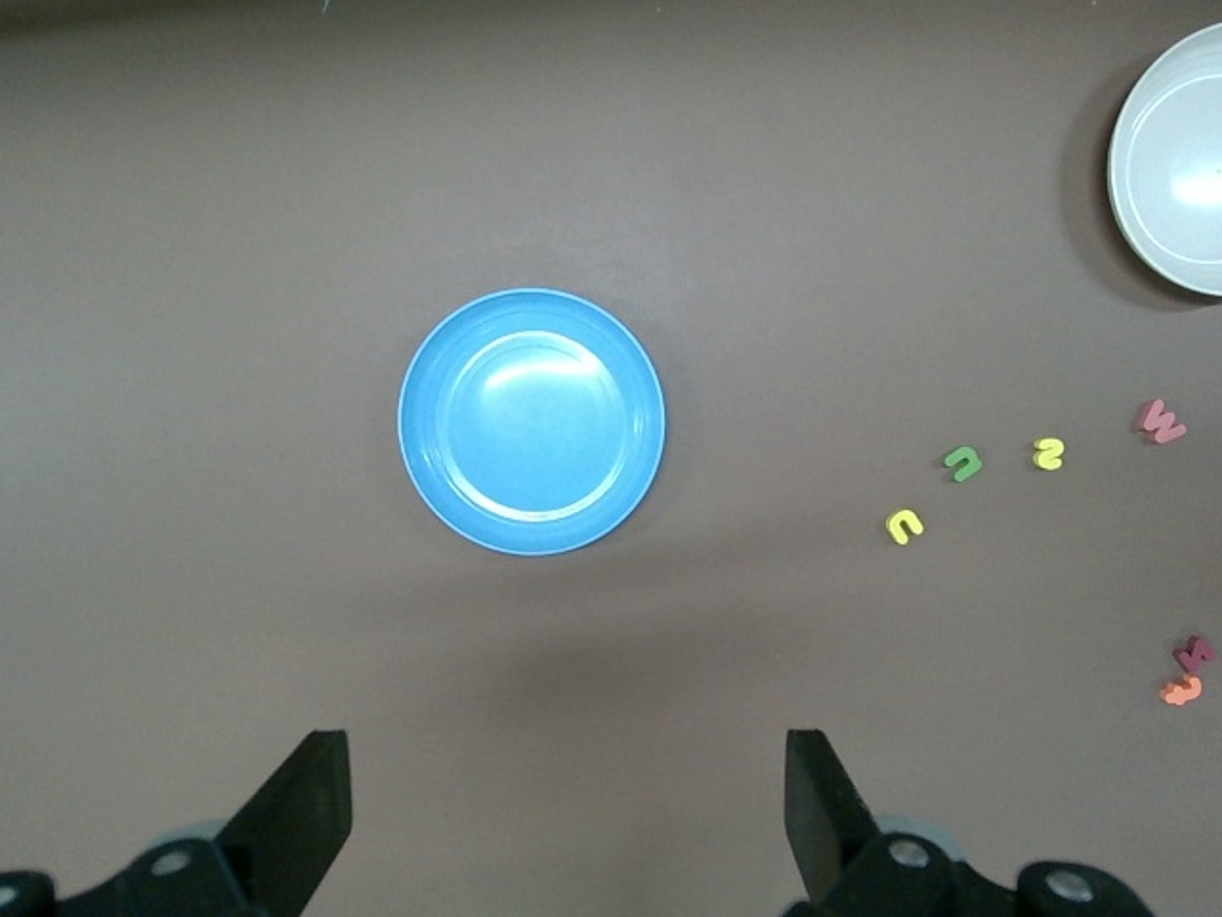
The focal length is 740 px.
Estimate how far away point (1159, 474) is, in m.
0.59
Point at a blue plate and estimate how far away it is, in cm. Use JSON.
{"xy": [531, 411], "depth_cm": 56.2}
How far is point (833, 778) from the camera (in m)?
0.13
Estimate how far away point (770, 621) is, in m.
0.59
